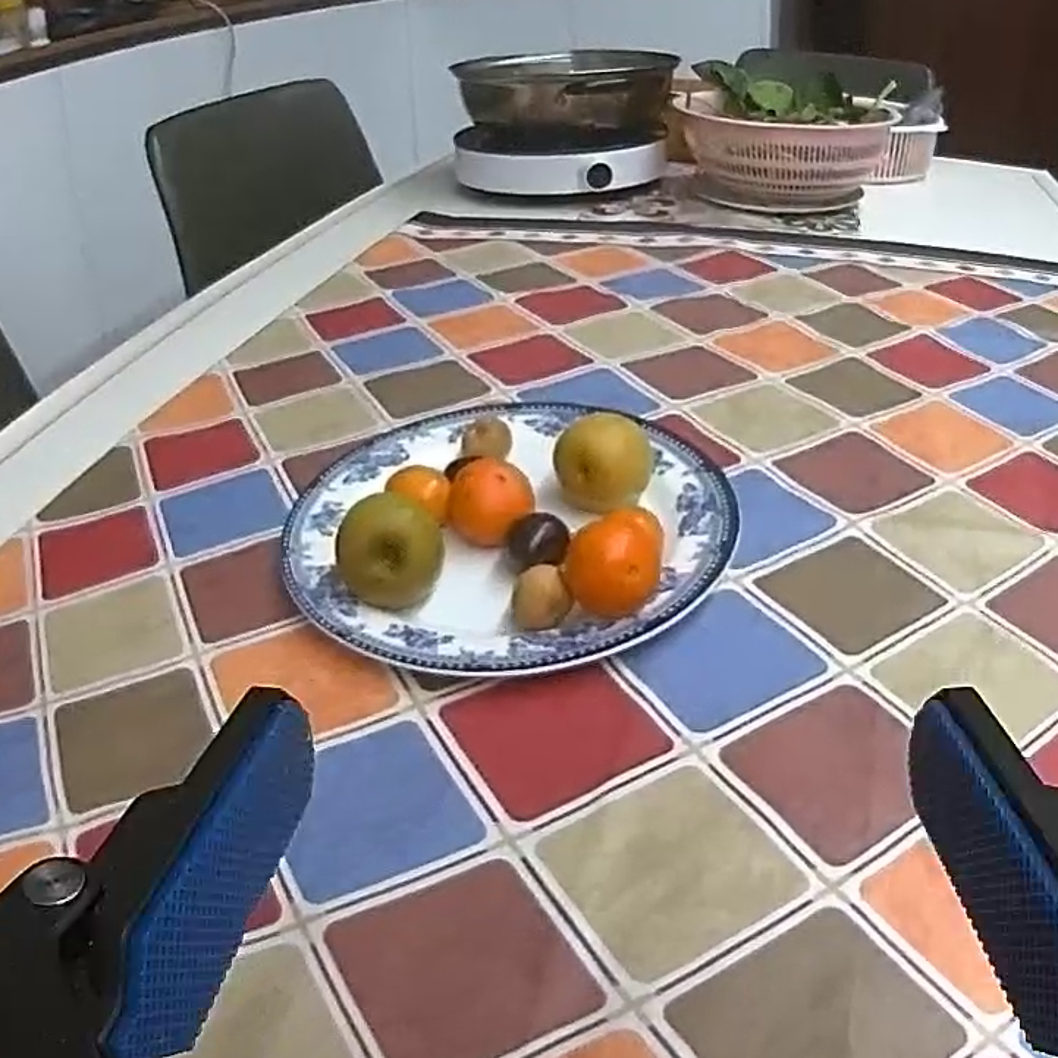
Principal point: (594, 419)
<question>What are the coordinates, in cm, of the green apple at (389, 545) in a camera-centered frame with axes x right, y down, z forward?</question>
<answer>[-9.2, 4.1, 36.8]</answer>
